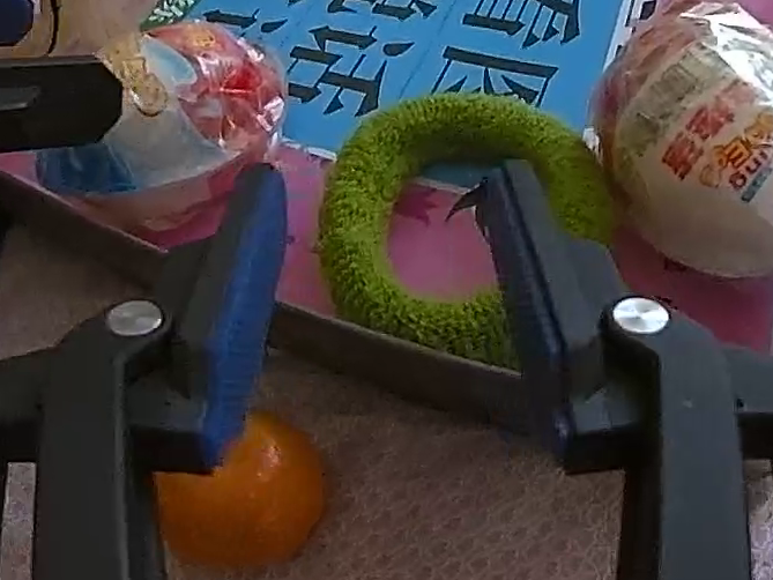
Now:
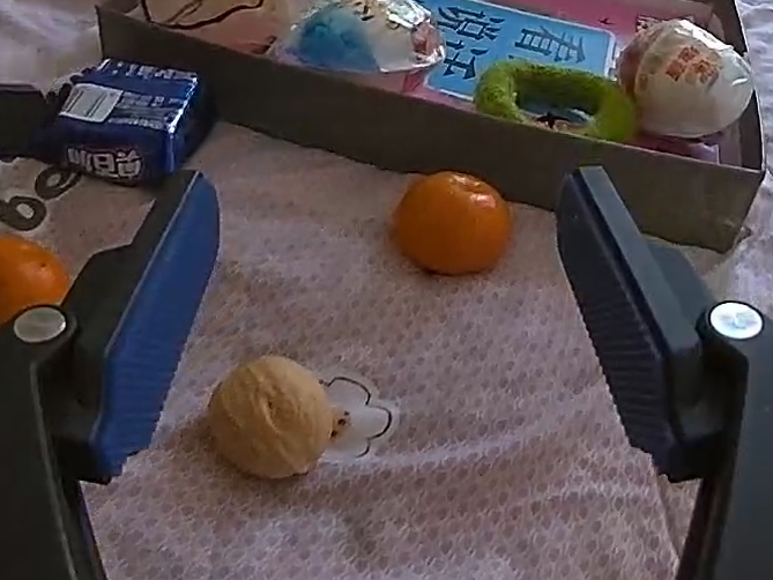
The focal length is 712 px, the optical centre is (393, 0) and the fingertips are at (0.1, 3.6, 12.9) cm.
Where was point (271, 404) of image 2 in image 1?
out of view
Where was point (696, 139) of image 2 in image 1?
[739, 277]
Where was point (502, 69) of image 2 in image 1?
[379, 134]
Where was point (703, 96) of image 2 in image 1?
[738, 211]
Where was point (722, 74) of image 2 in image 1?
out of view
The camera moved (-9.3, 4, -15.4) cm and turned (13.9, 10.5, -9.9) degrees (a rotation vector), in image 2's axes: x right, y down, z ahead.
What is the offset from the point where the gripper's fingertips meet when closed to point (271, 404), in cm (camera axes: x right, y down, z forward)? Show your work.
In image 1: out of view, so can't triangulate
Estimated depth ≈ 15.7 cm
Right of the camera ≈ -3.1 cm
Down from the camera ≈ 10.2 cm
From the fingertips = (right, down, depth) - fingertips = (-3.1, 10.2, 15.7) - (0.1, 3.6, 12.9) = (-3.2, 6.6, 2.8) cm
Between the fingers? no
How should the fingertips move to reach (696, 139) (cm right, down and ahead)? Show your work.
In image 1: (739, 277)
Lens distortion: large, but it mostly cancels out here
Corrected for the turn = (739, 277) rotated by (-13.9, -10.5, 9.9) degrees = (556, 524)
Shift in y = 524 - 139 = 385 px
Pixels from centre = 524 - 0 = 524 px
Depth = (focal length · move down - pixels from centre · move ahead) / shift = (712 · 4 - 524 · (-15.4)) / 385 = (2848 - (-8069.6)) / 385 = 10917.6 / 385 = 28.4 cm
Right of the camera ≈ 13.0 cm
Down from the camera ≈ 6.0 cm
From the fingertips = (right, down, depth) - fingertips = (13.0, 6.0, 28.4) - (0.1, 3.6, 12.9) = (12.9, 2.4, 15.5) cm
Between the fingers? no
